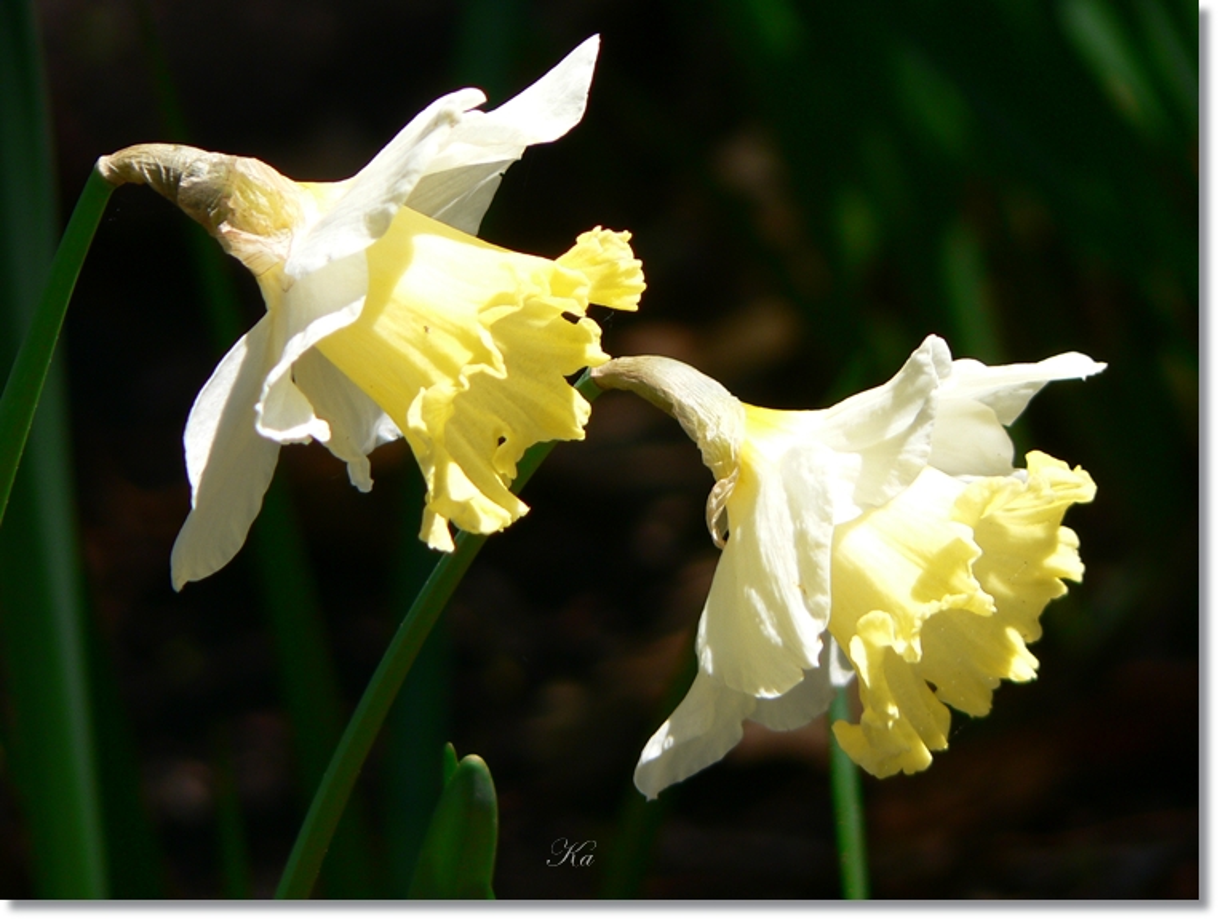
Q: distance between the white petal seen at x=226, y=461 and the dried bud sheath seen at x=218, y=195? Roughly is fine.
4 centimeters

need distance the green leaf seen at x=461, y=836 to the white daffodil seen at x=390, y=315
A. 4 centimeters
B. 35 centimeters
C. 17 centimeters
D. 9 centimeters
D

Hey, how wide's the white daffodil seen at x=390, y=315?
A. 9 centimeters
B. 5 centimeters
A

Length of the white petal seen at x=226, y=461?
A. 4 centimeters
B. 6 centimeters
C. 1 centimeter
D. 2 centimeters
A

